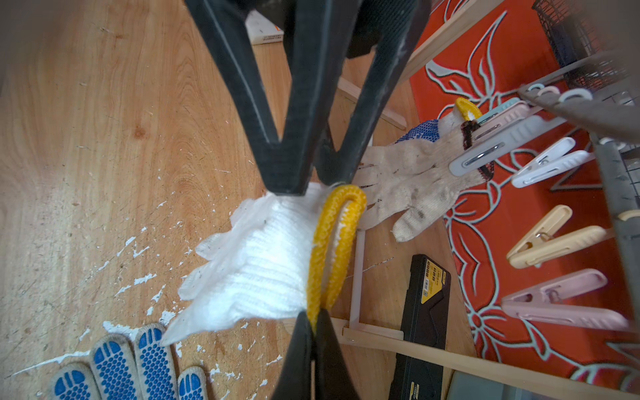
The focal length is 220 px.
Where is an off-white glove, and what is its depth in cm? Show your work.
Pixel: (405, 178)
Edges: (397, 142), (432, 222)
Size in pixels = √((432 − 397)² + (222 − 142)²) = 87 px
Actual size ≈ 11.7 cm
Distance from the camera = focal length × actual size / size in pixels = 220 × 11.7 / 87 = 29.6 cm
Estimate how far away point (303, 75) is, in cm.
6.2
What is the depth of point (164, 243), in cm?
26.4
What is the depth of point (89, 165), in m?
0.25
